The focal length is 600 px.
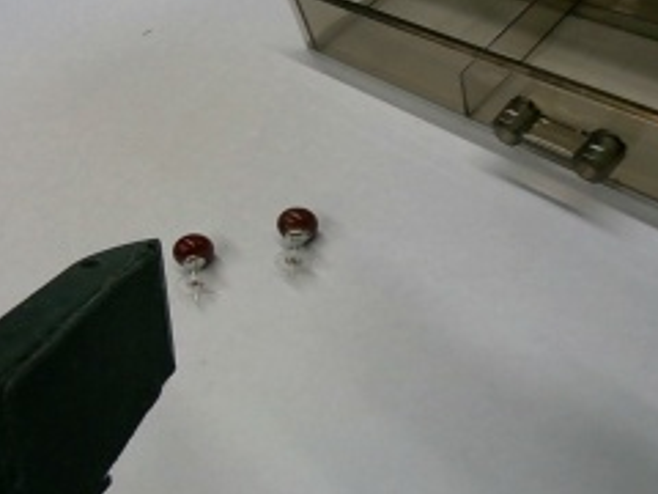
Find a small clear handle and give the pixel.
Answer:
(557, 138)

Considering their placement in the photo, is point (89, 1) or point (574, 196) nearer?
point (574, 196)

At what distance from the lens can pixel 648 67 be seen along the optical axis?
178 mm

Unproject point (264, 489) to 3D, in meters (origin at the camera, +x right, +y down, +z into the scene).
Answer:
(-0.014, 0.053, 0.135)

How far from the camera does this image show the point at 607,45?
18.9cm

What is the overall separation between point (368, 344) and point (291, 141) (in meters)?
0.083

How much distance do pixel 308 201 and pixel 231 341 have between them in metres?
0.048

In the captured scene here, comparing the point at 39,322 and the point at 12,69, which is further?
the point at 12,69

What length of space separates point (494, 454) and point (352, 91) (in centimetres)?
13.2

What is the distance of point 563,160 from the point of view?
0.497 ft

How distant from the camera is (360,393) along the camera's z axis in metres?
0.142

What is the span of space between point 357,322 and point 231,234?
5.2 cm

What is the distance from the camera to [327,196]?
182 millimetres

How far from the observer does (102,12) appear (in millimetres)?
293

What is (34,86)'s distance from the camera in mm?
266

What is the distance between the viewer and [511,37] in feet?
0.586

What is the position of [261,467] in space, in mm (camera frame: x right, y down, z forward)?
(-14, 49, 138)

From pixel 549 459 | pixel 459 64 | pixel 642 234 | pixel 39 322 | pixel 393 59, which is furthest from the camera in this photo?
pixel 393 59
